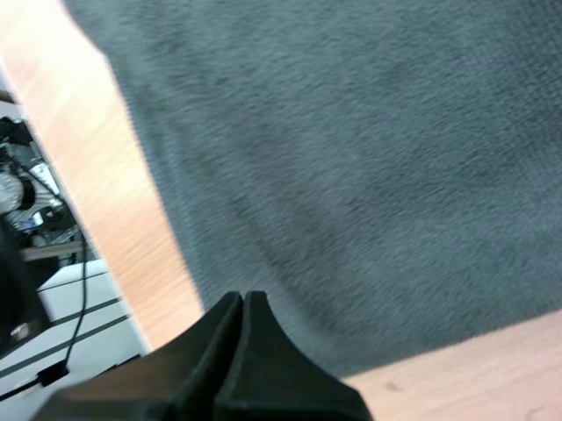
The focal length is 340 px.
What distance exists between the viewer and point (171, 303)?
0.166 m

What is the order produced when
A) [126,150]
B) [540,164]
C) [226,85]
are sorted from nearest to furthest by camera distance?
1. [540,164]
2. [226,85]
3. [126,150]

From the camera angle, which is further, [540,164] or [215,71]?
[215,71]

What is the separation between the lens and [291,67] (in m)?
0.133

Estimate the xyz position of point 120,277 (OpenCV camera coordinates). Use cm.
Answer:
(-8.3, 3.3, 17.4)

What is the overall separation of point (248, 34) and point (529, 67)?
0.102 metres

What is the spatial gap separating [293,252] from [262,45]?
8.4cm

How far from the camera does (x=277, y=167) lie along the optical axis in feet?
0.429

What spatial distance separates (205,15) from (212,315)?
122mm

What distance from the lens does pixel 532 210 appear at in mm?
115

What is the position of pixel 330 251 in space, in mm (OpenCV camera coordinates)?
(18, 15, 130)

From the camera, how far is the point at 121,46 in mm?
156

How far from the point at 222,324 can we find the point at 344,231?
0.059 metres

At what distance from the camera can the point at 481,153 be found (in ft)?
0.386

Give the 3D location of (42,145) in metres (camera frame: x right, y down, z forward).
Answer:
(-0.128, -0.036, 0.180)

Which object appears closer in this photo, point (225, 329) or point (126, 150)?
point (225, 329)

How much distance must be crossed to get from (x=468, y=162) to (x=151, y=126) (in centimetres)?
13.1

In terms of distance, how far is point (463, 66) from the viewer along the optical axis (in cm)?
11.7

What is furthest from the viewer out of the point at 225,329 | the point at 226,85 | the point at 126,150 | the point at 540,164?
the point at 126,150

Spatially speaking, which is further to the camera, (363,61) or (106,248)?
(106,248)

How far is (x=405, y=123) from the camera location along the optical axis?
0.407 feet

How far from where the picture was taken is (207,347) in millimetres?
74

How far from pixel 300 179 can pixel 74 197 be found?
0.125 meters
